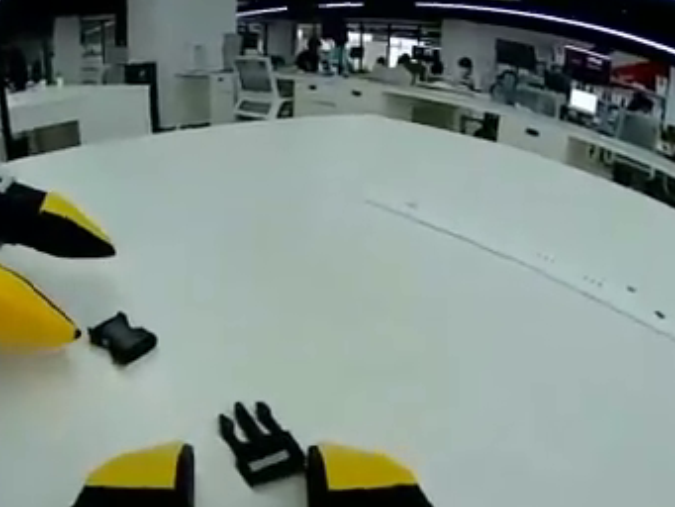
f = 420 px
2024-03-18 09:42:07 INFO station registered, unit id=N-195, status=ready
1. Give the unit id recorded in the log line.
The unit id is N-195.
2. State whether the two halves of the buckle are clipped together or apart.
The two halves of the buckle are apart.
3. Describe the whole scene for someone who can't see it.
A white table fills most of the view, with two black plastic buckle pieces lying on it near yellow and black gripper fingers. Behind the table is an office with white desks, a chair, screens and a few people in the background.
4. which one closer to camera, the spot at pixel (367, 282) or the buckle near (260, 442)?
buckle near (260, 442)
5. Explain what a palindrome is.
A palindrome is a word or phrase that reads the same forwards and backwards, such as "level".
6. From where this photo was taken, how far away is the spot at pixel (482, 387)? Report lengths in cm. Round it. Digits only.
16
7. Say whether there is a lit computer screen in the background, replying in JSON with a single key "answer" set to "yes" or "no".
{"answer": "yes"}
